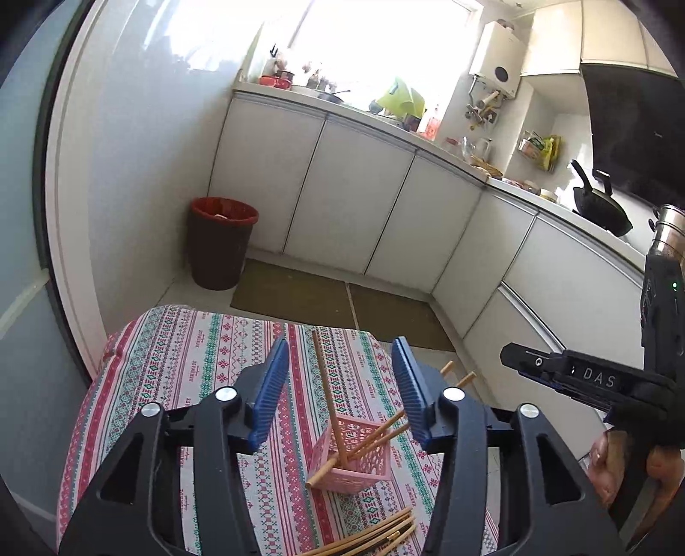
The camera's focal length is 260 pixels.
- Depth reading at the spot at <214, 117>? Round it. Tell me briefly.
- Estimated at 74 centimetres.
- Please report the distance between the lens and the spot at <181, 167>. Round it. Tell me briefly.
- The camera is 65 centimetres from the spot at <181, 167>.
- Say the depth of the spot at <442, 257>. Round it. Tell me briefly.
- I'd say 128 centimetres.
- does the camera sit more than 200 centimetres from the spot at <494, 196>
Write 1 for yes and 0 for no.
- 0
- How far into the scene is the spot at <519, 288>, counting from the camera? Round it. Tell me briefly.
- The camera is 82 centimetres from the spot at <519, 288>.
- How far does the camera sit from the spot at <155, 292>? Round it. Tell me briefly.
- That's 70 centimetres.
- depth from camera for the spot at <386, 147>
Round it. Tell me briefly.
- About 98 centimetres from the camera.
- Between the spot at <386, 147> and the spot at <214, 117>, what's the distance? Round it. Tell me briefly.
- Best guess: 69 centimetres.
